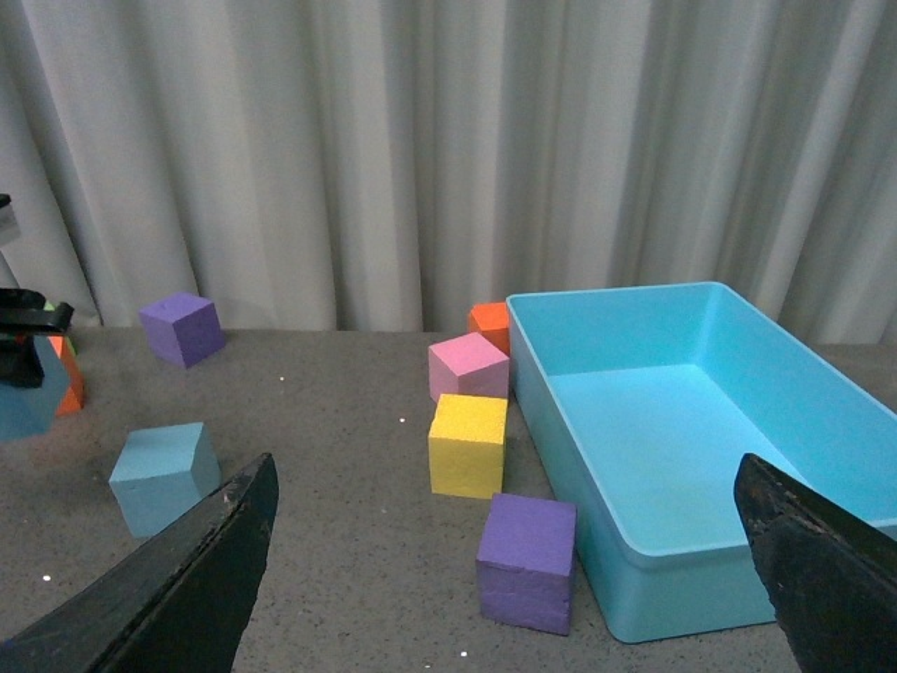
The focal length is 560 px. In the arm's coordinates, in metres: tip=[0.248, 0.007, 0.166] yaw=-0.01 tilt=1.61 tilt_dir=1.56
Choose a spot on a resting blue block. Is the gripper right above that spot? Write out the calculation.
Resting blue block: at (166, 478)
Spot straight below the gripper: below the picture
Gap right in the picture ≈ -0.221 m
Gap up in the picture ≈ 0.234 m
Picture right, in the arm's axes = (cos(yaw), sin(yaw)) = (cos(-0.01), sin(-0.01)) = (1.000, -0.010)
Picture up, in the arm's axes = (-sin(yaw), cos(yaw)) = (0.010, 1.000)
Move = gap right × picture right + gap up × picture up = -0.221 × (1.000, -0.010) + 0.234 × (0.010, 1.000) = (-0.219, 0.236) m
Target = tip + move = (0.248, 0.007) + (-0.219, 0.236) = (0.029, 0.243) m
Length of the move = √((-0.219)² + 0.236²) = 0.322 m
Lined up (within 0.02 m)? 0.322 ≥ 0.02, so no
